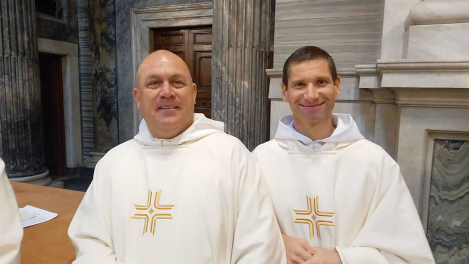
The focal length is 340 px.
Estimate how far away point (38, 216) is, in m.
2.502
